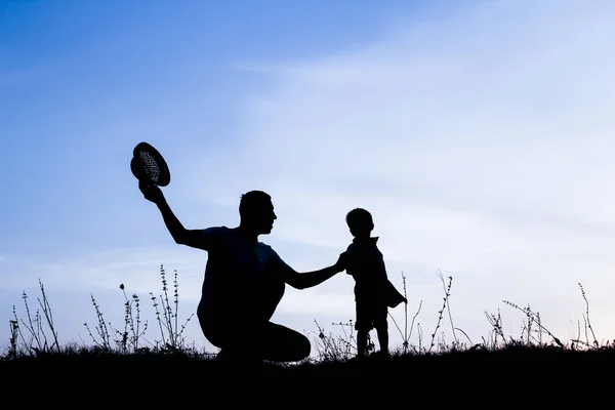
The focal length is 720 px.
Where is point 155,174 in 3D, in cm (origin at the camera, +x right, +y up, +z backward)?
(-134, 27, -634)

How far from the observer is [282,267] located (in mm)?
7207

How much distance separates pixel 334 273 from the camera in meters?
7.82

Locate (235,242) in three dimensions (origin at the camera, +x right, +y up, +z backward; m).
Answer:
(-0.66, -0.34, -6.59)

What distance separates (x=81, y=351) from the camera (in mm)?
8359

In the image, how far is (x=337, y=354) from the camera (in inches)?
345

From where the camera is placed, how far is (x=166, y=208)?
611cm

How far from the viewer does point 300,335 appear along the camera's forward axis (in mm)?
6934

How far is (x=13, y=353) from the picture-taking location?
8117 mm

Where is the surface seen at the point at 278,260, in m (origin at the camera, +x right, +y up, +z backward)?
(-0.29, -0.55, -7.16)

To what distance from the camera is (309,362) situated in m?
8.20

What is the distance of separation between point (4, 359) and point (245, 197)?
343 centimetres

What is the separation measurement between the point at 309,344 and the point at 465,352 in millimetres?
2600

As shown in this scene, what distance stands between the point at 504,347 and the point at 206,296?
426 cm

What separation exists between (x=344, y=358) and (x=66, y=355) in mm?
3160

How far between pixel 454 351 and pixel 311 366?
1.94 meters

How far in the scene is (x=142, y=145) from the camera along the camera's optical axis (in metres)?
6.41
